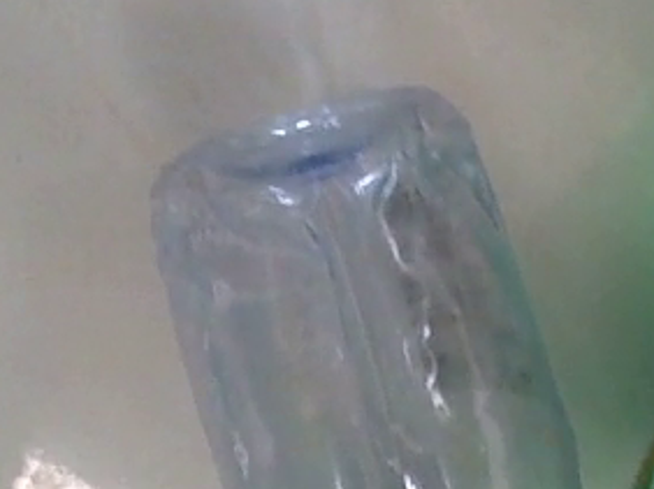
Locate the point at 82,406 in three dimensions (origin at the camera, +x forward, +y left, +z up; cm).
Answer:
(16.2, 4.3, -2.9)

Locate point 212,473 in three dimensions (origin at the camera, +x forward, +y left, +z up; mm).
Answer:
(167, 21, -42)

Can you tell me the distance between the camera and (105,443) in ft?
0.536

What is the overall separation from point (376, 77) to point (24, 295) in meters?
0.070

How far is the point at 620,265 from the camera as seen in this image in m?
0.168

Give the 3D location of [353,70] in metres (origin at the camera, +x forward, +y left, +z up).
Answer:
(0.156, -0.005, 0.029)

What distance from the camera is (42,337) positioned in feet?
0.521

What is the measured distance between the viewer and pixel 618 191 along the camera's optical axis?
0.543ft

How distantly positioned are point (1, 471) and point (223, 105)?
7.6cm

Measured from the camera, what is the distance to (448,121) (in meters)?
0.158

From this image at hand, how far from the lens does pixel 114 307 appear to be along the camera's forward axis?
0.159 meters

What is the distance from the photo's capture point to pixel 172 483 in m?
0.166

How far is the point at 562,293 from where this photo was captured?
16.8 centimetres

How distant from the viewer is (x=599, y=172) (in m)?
0.164

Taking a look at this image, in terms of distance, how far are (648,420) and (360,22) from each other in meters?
0.094

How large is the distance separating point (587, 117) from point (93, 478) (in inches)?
4.33

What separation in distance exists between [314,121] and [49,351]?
0.060 m
